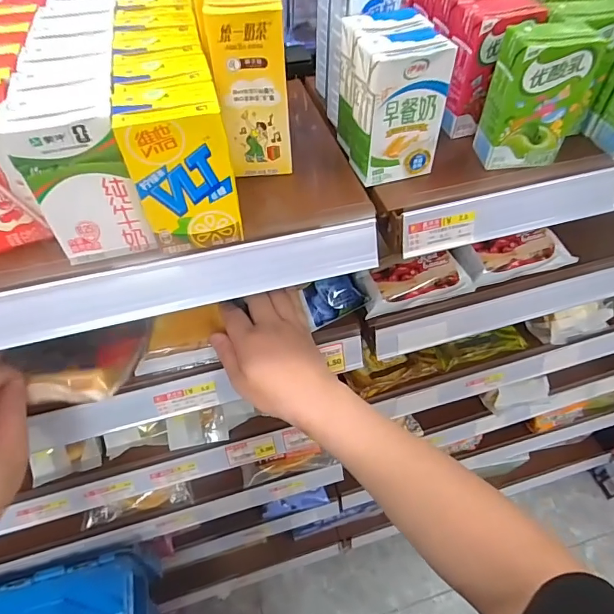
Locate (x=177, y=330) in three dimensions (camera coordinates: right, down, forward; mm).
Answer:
(-141, 26, 485)

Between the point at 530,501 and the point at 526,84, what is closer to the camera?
the point at 526,84

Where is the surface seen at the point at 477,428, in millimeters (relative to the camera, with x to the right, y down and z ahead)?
(348, 248, 896)

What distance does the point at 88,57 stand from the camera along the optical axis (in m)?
0.322

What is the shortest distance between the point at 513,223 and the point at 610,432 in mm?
1286

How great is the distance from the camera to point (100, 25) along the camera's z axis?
0.360 meters

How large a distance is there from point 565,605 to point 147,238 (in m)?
0.415

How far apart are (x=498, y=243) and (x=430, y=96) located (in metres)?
0.252

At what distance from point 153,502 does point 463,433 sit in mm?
600

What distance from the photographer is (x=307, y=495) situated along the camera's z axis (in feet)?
3.431

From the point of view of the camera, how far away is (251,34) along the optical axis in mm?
317

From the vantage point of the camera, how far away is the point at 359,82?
349mm

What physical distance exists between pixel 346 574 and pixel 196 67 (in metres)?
1.501

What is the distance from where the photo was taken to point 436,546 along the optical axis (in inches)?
14.96

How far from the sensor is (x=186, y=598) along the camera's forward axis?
4.437 ft

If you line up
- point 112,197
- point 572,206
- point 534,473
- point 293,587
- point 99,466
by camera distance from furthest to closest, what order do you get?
point 534,473
point 293,587
point 99,466
point 572,206
point 112,197

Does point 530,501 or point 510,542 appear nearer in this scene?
point 510,542

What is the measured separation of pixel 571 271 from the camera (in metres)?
0.666

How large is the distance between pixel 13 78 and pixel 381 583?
4.972 feet

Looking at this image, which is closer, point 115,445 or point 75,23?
point 75,23

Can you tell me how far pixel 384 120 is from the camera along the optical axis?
0.352 metres

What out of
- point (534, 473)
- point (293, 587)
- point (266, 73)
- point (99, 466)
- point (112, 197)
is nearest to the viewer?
point (112, 197)

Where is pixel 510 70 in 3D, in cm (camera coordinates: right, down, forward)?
(16.2, -18.8, 35.0)
